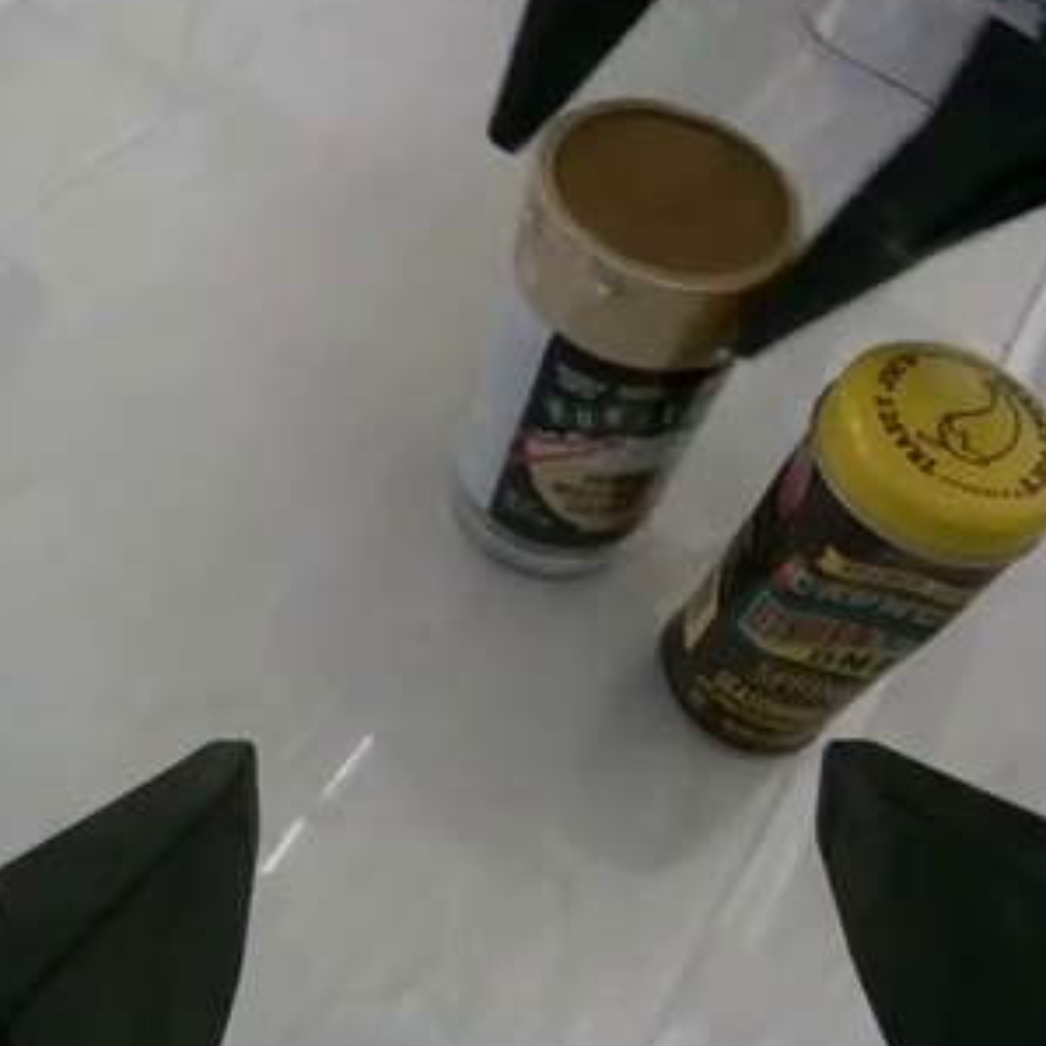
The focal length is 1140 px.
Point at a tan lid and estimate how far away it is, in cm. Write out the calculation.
Pixel: (659, 229)
Opposite edges: (528, 195), (770, 276)
Apparent size = sqrt((770 - 528)**2 + (276 - 195)**2) = 255 px
Actual size ~ 5.1 cm
Distance from the camera = focal length * actual size / apparent size = 1140 * 5.1 / 255 = 22.8 cm
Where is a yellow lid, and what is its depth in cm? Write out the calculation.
Pixel: (939, 442)
Opposite edges: (845, 371), (1042, 534)
Apparent size = sqrt((1042 - 845)**2 + (534 - 371)**2) = 256 px
Actual size ~ 4.8 cm
Distance from the camera = focal length * actual size / apparent size = 1140 * 4.8 / 256 = 21.4 cm
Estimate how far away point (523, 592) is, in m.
0.31
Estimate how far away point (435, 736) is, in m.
0.29
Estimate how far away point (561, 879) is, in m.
0.27
